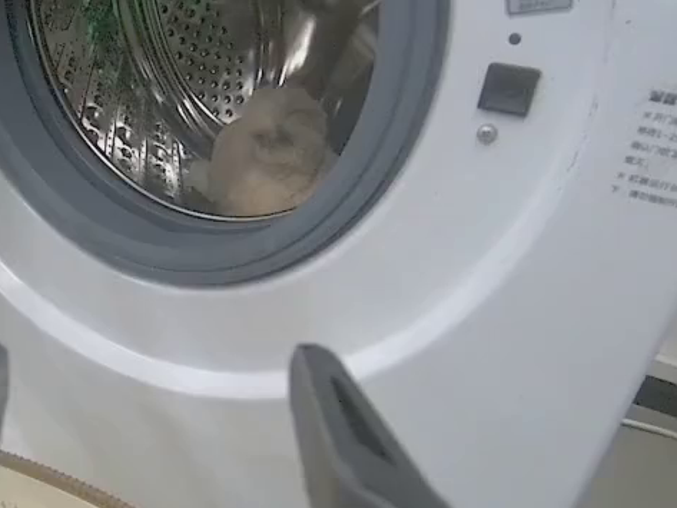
[INFO] the machine at (505, 245) depth estimate: 39.3 cm
[INFO] measured depth of the spot at pixel (181, 490): 54.7 cm
[INFO] 3D dist the spot at pixel (254, 324) to the machine at (505, 245): 16.6 cm
[INFO] the spot at pixel (540, 76) / the spot at pixel (578, 215) distance: 6.5 cm
[INFO] which nearer the spot at pixel (540, 76) vs the spot at pixel (412, 355): The spot at pixel (540, 76)
[INFO] distance the spot at pixel (412, 355) to the spot at pixel (181, 490): 24.4 cm
